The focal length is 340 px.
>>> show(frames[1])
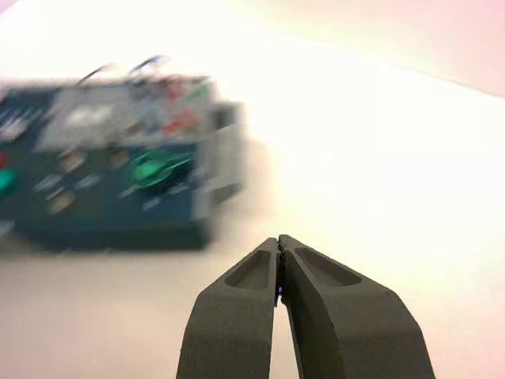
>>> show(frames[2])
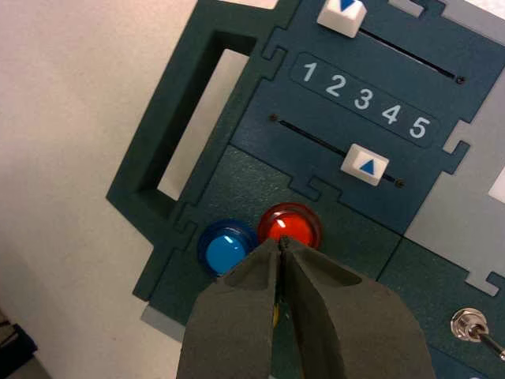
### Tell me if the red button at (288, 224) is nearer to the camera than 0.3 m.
Yep.

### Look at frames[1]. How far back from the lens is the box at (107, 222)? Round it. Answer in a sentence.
The box at (107, 222) appears at a camera distance of 0.36 m.

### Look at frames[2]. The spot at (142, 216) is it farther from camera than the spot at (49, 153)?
Nope.

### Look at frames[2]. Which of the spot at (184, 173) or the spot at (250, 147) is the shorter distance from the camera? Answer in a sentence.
Of the spot at (184, 173) and the spot at (250, 147), the one in front from the camera's view is the spot at (250, 147).

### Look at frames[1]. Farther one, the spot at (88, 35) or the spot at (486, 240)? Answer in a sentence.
When the spot at (88, 35) and the spot at (486, 240) are compared by camera distance, the farther is the spot at (88, 35).

